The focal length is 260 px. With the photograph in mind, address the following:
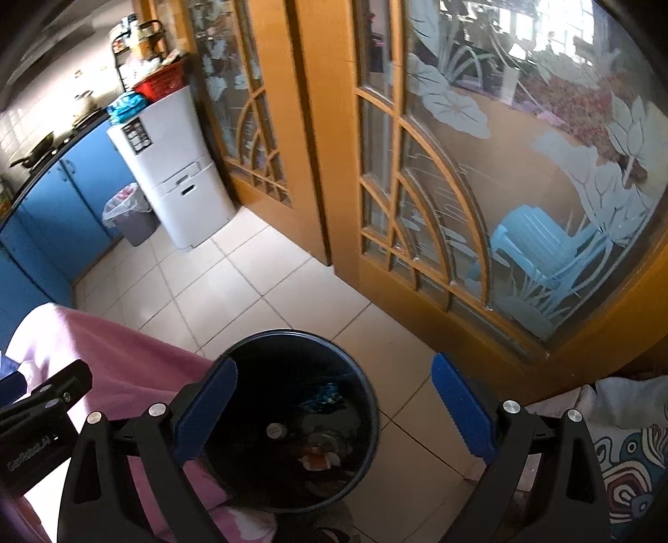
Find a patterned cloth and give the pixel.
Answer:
(626, 459)

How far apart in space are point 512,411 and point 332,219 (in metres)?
0.654

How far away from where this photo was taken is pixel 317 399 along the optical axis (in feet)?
1.381

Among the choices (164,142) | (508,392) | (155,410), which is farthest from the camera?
(164,142)

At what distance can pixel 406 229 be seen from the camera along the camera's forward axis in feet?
1.684

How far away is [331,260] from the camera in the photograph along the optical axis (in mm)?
904

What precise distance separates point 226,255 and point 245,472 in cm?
91.1

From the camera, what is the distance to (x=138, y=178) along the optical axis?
28.80 inches

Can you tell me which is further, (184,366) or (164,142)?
(164,142)

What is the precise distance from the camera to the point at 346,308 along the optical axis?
829 mm

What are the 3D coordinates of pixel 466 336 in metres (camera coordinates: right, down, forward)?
(0.317, 0.130, 0.547)

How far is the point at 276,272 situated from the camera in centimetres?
94.2

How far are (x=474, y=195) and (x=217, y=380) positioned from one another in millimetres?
408

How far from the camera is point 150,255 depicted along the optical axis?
3.608 ft

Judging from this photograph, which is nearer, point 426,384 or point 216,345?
point 426,384

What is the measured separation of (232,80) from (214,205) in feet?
1.965

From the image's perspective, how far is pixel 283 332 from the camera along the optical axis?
0.294 metres

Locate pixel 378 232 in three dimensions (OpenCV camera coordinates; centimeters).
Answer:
(10.3, -11.8, 58.8)
